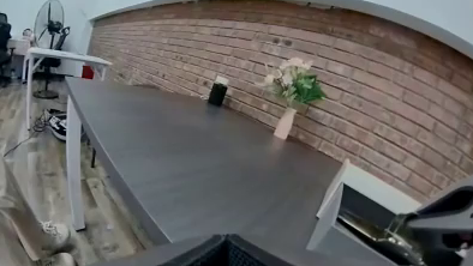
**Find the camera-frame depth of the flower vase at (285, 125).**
about 0.728 m

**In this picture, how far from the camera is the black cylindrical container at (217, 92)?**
about 0.958 m

